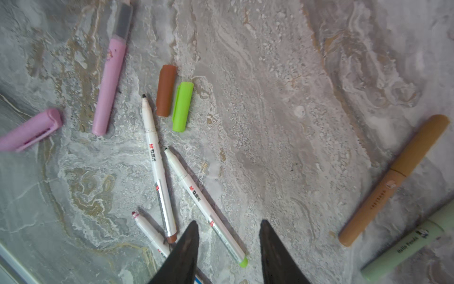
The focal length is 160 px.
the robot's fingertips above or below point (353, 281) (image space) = above
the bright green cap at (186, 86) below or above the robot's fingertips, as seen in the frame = above
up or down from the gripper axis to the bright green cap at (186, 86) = up
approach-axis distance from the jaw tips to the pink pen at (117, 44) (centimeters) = 9.2
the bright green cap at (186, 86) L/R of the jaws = left
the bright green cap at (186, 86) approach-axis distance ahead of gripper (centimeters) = 7.9
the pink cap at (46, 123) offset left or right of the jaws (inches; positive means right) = -6.5
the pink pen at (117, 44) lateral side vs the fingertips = left
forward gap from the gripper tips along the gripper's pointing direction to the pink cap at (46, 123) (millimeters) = 70
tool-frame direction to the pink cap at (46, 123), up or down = up
